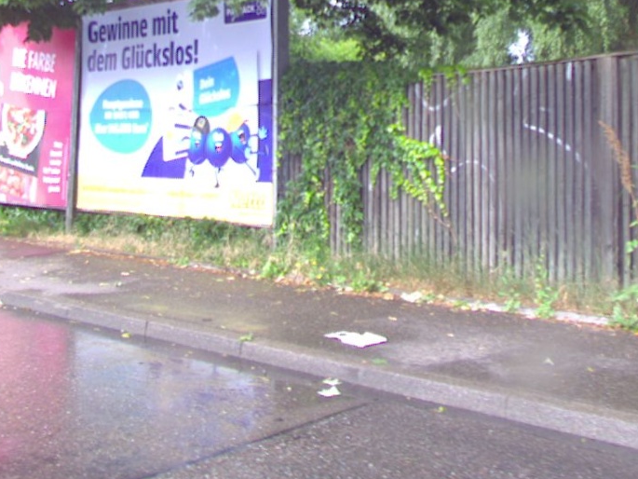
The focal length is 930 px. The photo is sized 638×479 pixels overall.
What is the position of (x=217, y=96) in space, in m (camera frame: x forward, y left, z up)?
(10.21, 1.13, 1.54)

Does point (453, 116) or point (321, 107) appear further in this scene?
point (321, 107)

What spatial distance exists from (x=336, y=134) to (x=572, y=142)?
7.91ft

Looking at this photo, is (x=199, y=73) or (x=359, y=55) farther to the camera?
(x=359, y=55)

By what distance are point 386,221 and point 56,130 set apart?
5.50 meters

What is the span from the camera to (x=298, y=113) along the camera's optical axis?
9.47 metres

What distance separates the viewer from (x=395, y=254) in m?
8.57

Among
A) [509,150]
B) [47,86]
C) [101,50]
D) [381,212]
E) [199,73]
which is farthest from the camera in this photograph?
[47,86]

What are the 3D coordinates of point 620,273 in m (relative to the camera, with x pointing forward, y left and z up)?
(7.38, -2.33, -0.24)

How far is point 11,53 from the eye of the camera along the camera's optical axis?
42.4 ft

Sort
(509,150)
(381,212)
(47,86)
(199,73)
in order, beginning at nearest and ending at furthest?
1. (509,150)
2. (381,212)
3. (199,73)
4. (47,86)

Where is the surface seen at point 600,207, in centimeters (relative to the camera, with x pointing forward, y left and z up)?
(759, -226, 26)

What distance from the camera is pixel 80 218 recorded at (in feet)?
39.9

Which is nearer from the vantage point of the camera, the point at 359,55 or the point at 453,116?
the point at 453,116

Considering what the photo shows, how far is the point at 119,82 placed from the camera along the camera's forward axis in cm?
1140

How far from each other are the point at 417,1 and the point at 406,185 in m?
4.12

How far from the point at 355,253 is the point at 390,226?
0.44 m

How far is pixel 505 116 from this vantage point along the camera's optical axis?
26.5ft

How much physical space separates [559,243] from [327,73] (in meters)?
2.90

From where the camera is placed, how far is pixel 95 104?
38.5 feet

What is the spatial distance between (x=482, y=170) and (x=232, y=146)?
305 centimetres

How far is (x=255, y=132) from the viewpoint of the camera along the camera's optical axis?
32.3 feet

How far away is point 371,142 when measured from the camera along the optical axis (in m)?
8.91
